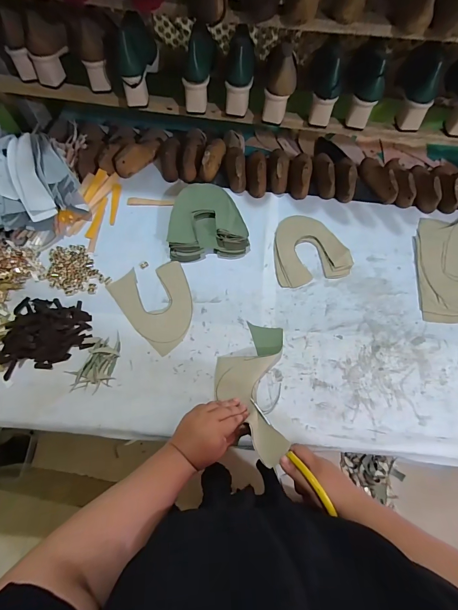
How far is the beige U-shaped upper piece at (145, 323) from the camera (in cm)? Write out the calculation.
Edge pixels: (131, 269), (181, 342)
Physical size ≈ 18.4 cm
Size in pixels = √((181 − 131)² + (342 − 269)²) = 88 px
Focal length ≈ 310 px
Depth = focal length × physical size / size in pixels = 310 × 18.4 / 88 = 64.8 cm
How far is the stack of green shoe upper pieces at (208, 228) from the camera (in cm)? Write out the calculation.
Edge pixels: (167, 235), (249, 235)
Physical size ≈ 18.4 cm
Size in pixels = 249 − 167 = 82 px
Depth = focal length × physical size / size in pixels = 310 × 18.4 / 82 = 69.6 cm
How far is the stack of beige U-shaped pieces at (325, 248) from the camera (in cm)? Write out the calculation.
Edge pixels: (274, 258), (352, 258)
Physical size ≈ 17.6 cm
Size in pixels = 352 − 274 = 78 px
Depth = focal length × physical size / size in pixels = 310 × 17.6 / 78 = 69.9 cm
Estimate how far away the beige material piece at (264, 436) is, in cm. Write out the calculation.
Edge pixels: (258, 356), (269, 468)
Physical size ≈ 19.9 cm
Size in pixels = √((269 − 258)² + (468 − 356)²) = 113 px
Depth = focal length × physical size / size in pixels = 310 × 19.9 / 113 = 54.6 cm
